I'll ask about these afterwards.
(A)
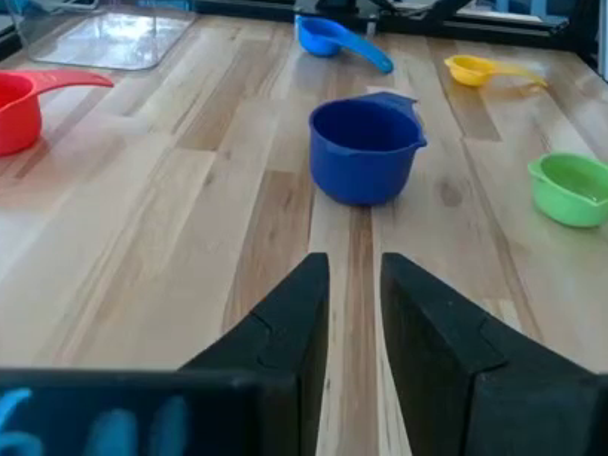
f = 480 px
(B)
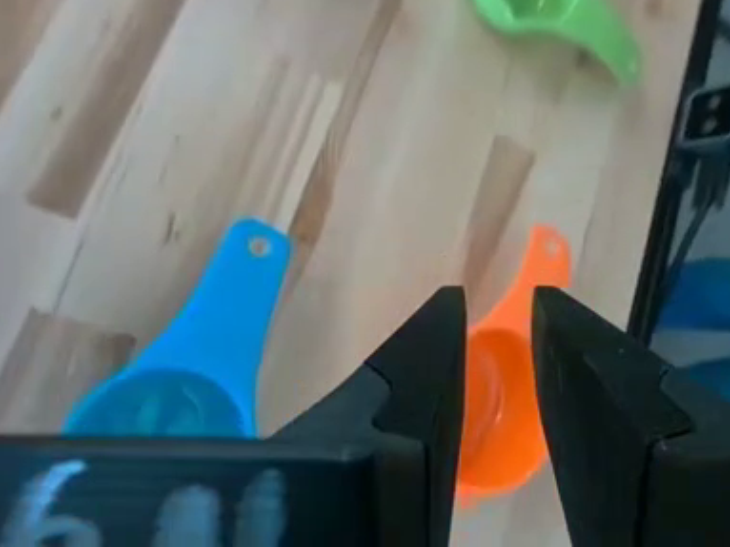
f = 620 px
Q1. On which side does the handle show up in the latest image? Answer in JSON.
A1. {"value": "right"}

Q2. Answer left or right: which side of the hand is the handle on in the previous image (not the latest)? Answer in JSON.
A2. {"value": "left"}

